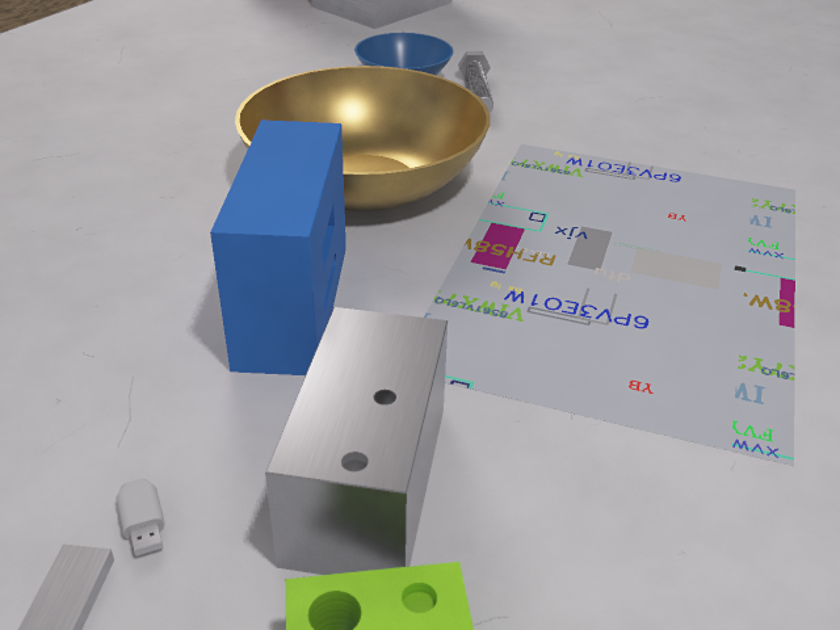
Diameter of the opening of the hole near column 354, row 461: 1.1 cm
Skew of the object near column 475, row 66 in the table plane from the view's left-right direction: 87°
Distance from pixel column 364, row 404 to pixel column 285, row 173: 16.1 cm
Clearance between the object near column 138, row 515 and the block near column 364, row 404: 5.1 cm
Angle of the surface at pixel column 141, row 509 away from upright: 90°
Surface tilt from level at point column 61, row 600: 0°
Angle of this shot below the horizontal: 37°
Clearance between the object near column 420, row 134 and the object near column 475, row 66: 6.4 cm
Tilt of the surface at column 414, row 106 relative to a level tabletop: 55°
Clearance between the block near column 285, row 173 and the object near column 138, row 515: 8.8 cm
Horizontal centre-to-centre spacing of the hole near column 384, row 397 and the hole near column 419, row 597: 8.8 cm
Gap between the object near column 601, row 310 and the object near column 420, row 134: 3.1 cm
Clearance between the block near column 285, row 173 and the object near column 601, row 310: 4.0 cm
